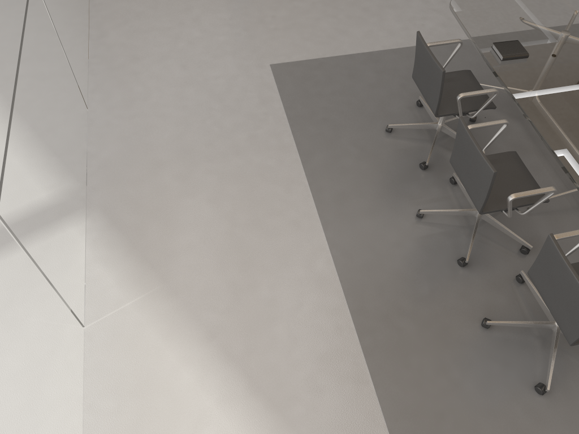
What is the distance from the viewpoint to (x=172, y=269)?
310 centimetres

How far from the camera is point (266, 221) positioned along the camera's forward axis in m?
3.33

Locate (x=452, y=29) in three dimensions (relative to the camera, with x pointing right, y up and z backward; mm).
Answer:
(1514, 1751, -4669)

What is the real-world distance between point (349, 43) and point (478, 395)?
10.3ft

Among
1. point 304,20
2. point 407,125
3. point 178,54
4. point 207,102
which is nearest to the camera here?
point 407,125

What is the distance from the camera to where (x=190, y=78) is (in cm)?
419

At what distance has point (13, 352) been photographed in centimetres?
191

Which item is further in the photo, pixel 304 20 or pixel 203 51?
pixel 304 20

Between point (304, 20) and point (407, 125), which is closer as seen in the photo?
point (407, 125)

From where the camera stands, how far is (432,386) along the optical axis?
2695 millimetres

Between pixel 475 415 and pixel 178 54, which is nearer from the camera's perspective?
pixel 475 415

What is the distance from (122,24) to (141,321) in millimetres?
3031

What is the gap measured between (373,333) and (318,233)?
0.76 meters

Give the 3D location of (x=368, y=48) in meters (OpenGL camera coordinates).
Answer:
(0.70, 1.51, -4.47)

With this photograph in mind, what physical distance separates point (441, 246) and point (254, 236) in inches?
47.8

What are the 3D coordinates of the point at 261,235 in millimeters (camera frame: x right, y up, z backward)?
(-182, -123, -3263)

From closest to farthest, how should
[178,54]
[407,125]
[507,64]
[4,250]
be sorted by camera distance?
1. [4,250]
2. [507,64]
3. [407,125]
4. [178,54]

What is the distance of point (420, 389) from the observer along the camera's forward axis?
8.82ft

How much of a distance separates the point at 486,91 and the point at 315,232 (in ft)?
4.58

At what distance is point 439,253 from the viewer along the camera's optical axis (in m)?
3.20

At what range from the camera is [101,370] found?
2.72 m

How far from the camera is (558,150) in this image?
275 cm

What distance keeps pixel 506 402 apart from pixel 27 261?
247 cm
